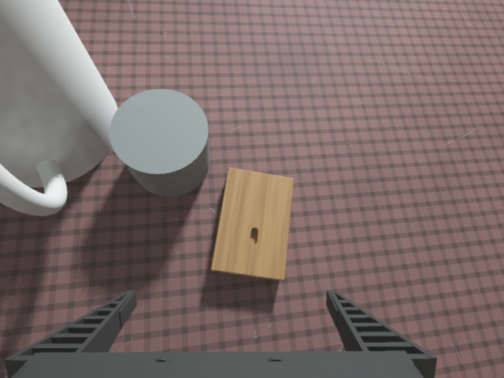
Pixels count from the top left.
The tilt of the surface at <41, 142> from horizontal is 90°.
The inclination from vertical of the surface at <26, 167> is 0°.
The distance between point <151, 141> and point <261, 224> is 0.078 meters.
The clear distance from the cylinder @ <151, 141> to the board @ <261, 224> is 0.013 meters.
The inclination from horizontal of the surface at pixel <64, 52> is 90°.
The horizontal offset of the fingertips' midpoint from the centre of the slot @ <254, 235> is 0.036 meters.
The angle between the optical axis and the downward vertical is 19°.
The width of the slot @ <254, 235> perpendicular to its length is 0.004 meters.
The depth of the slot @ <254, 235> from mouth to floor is 0.004 meters.
